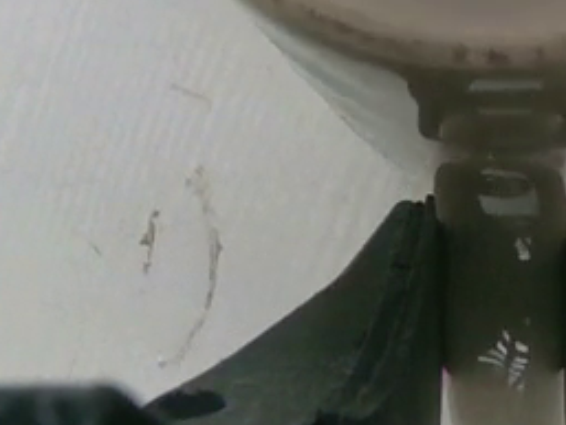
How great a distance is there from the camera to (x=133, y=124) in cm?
24.3

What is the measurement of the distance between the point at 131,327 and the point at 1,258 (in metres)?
0.04

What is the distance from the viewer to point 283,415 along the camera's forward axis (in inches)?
2.84

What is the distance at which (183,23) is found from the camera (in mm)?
238

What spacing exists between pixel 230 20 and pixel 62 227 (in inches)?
2.51

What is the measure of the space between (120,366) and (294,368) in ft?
0.55

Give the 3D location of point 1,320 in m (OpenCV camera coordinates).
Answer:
(-0.064, 0.025, 0.253)

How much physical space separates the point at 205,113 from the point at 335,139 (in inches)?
1.27

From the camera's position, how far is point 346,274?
111mm

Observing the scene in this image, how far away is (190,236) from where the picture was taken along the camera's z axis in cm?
24.1

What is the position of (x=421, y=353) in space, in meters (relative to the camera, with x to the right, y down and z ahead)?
(0.016, 0.016, 0.110)

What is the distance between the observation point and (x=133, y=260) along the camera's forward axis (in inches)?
9.62

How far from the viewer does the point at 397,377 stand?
0.09 metres

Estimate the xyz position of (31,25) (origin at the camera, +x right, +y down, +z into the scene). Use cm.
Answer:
(-5.9, -4.6, 24.8)

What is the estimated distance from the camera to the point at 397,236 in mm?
123

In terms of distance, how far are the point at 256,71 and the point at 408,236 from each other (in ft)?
0.39

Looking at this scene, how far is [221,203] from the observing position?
23.8cm
